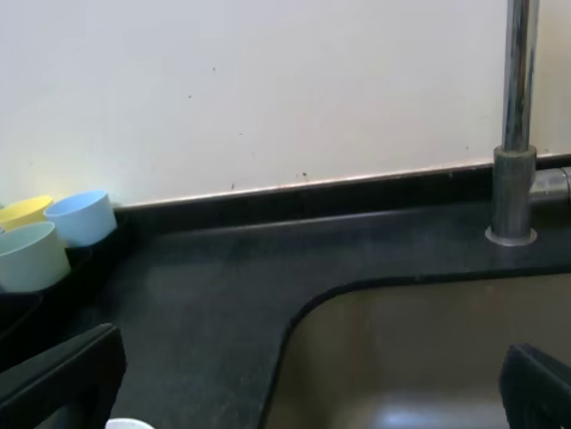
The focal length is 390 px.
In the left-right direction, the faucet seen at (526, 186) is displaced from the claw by 19.7 cm to the right.
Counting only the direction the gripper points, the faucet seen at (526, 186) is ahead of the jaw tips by 27.1 cm.
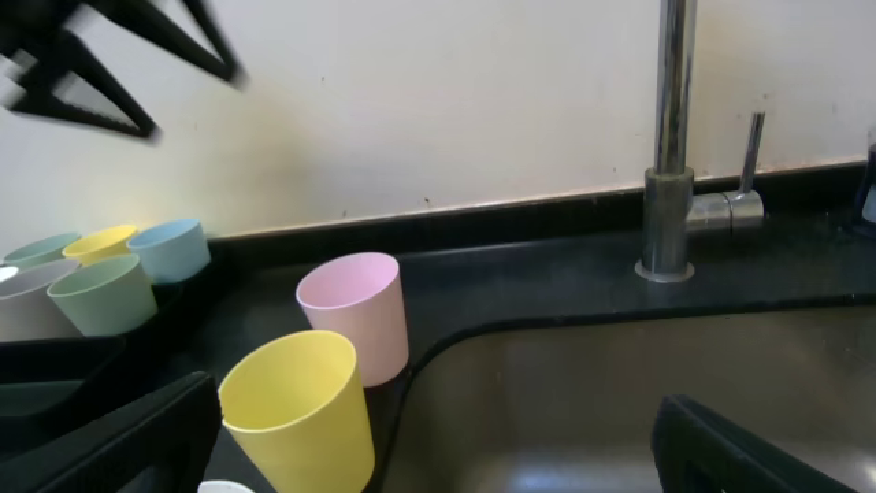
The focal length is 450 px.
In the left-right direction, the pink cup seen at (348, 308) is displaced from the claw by 6.3 cm to the left.
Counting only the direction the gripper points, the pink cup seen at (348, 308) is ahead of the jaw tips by 17.7 cm.
